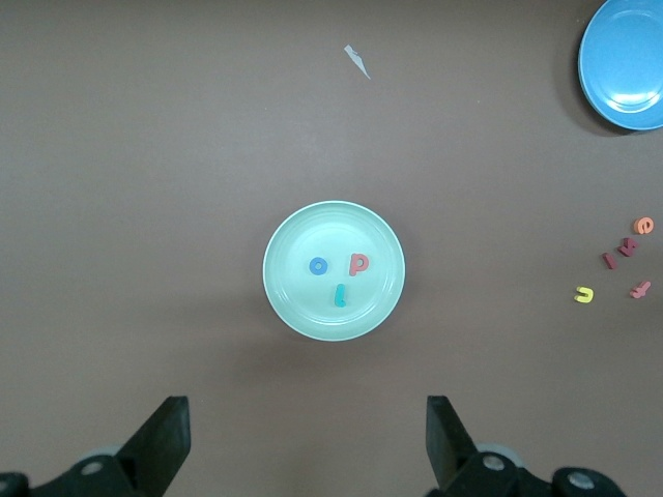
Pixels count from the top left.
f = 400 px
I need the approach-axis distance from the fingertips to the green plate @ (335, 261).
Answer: 41.7 centimeters
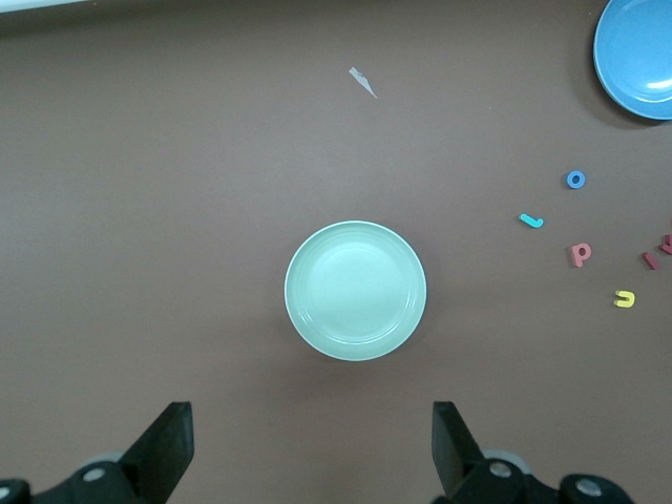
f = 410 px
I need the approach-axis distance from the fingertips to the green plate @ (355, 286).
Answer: 42.5 centimeters
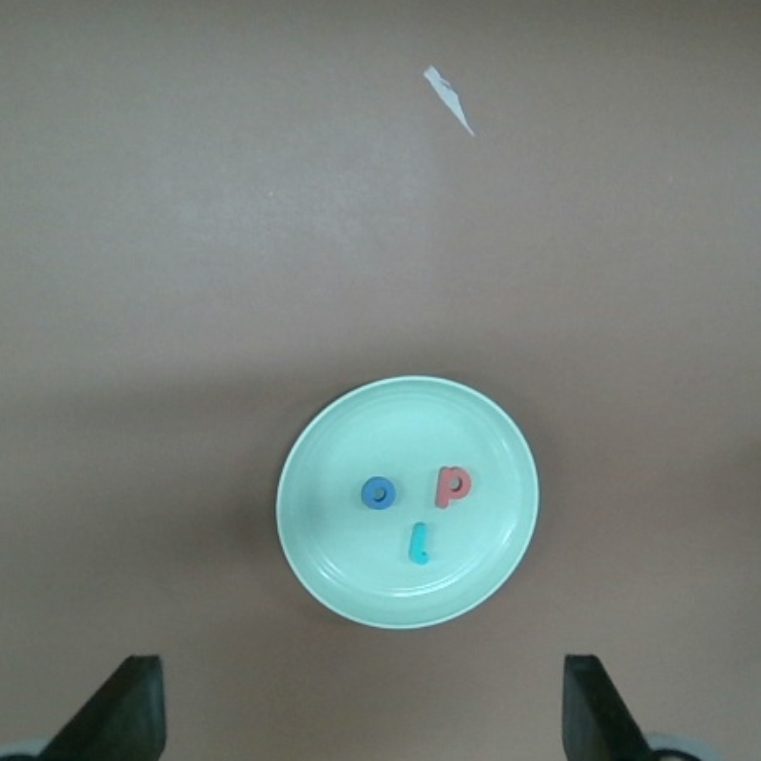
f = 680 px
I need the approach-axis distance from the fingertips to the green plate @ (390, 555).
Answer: 36.1 centimeters
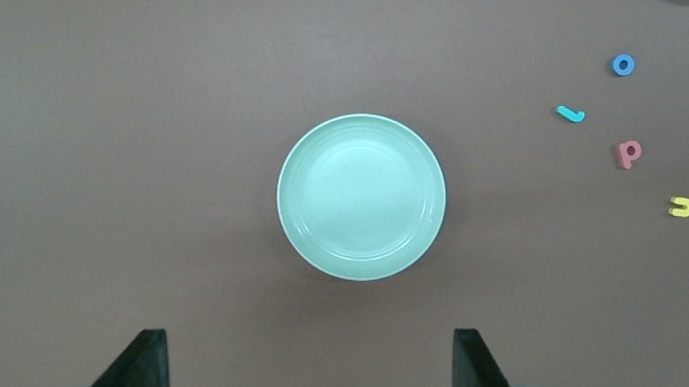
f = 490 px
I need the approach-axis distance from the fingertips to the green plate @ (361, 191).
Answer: 42.5 centimeters
